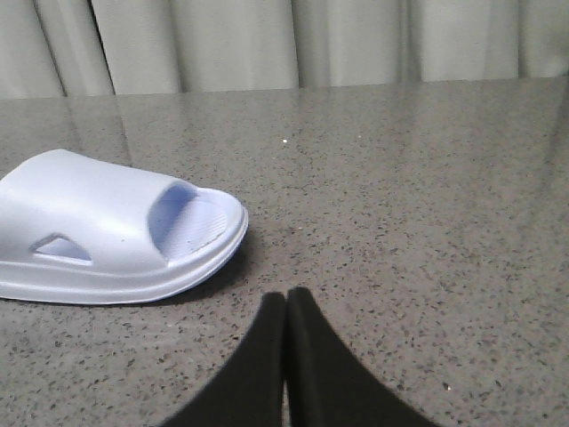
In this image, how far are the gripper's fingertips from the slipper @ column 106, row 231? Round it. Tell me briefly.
0.14 metres in a straight line.

